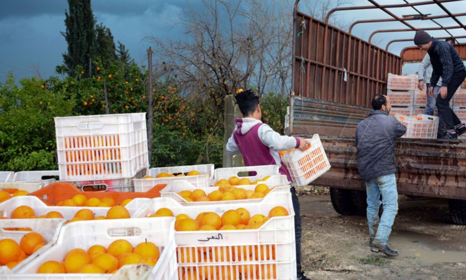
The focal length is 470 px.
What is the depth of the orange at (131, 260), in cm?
203.9
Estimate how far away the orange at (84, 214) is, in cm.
280.1
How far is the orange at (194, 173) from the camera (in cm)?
419.9
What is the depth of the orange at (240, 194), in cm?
334.2
